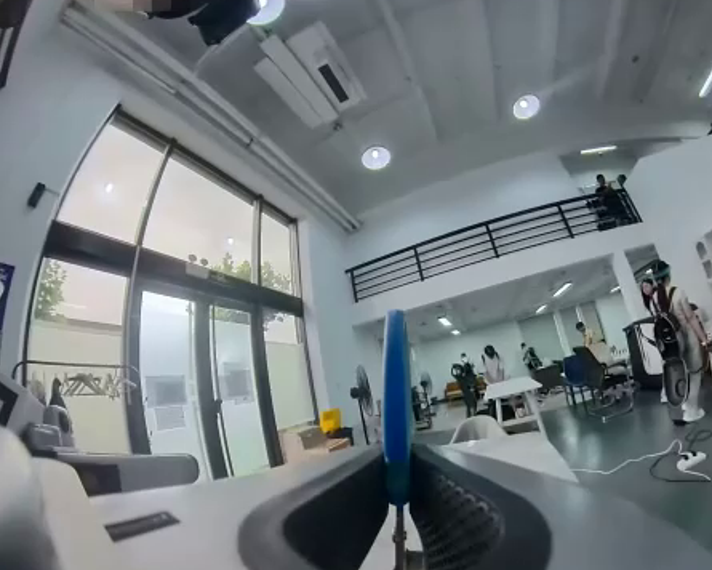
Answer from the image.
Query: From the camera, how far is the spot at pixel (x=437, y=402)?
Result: 624.2 centimetres
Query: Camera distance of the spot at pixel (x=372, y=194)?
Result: 546.6 centimetres
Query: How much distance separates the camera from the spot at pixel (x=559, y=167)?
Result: 352.7 centimetres
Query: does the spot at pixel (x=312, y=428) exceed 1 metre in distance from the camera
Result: yes
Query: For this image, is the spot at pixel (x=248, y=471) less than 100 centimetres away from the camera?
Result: no
